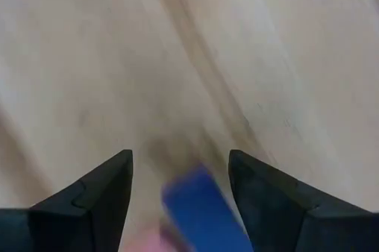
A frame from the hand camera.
required vertical TCP shift to the blue block seen at x=201, y=212, wrist frame:
Down 1 in
